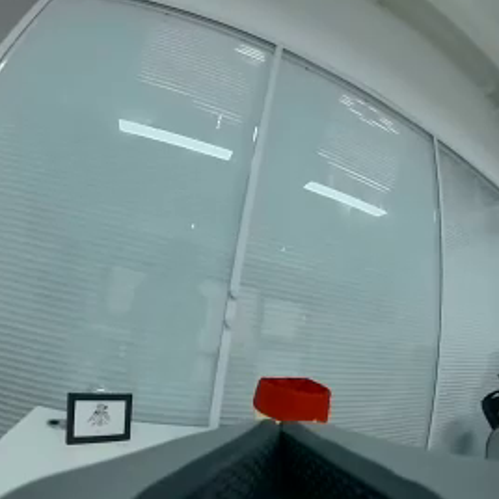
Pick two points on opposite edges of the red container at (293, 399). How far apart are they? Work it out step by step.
True span ~ 16.7 cm
Edge pixels: (253, 397), (330, 401)
Span in pixels = sqrt((330 - 253)**2 + (401 - 397)**2) = 77 px
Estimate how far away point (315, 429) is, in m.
0.096
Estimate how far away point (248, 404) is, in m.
0.836
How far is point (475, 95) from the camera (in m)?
2.006
